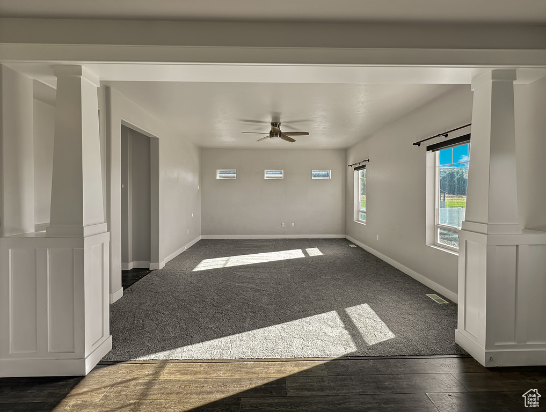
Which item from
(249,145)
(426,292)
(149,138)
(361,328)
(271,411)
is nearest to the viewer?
(271,411)

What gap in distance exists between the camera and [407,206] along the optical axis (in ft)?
16.6

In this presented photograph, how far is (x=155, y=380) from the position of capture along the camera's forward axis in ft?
7.07

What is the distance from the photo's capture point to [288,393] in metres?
2.01

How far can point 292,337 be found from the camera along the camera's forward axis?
2797 millimetres

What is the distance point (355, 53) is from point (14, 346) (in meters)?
3.38

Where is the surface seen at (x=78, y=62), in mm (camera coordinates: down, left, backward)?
(-1084, 1467, -2295)

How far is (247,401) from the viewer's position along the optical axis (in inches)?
76.3

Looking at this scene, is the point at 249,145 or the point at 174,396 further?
the point at 249,145

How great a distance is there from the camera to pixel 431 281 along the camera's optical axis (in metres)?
4.29

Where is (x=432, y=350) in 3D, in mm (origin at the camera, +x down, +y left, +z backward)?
(1212, -1336, -2547)

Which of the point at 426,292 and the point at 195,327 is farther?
the point at 426,292

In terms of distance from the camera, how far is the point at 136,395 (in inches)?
78.8

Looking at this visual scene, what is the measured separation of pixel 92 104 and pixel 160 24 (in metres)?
0.84

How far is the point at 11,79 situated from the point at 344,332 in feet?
11.7

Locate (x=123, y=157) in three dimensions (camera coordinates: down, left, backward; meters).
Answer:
(-0.85, 2.62, -5.34)

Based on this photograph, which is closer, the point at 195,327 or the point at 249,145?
the point at 195,327

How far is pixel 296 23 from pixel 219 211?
7.19 metres

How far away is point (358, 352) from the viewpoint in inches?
99.7

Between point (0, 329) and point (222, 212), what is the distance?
274 inches

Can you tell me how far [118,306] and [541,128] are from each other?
4.60m

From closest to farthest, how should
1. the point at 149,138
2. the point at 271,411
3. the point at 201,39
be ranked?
the point at 271,411, the point at 201,39, the point at 149,138

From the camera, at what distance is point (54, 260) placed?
88.9 inches
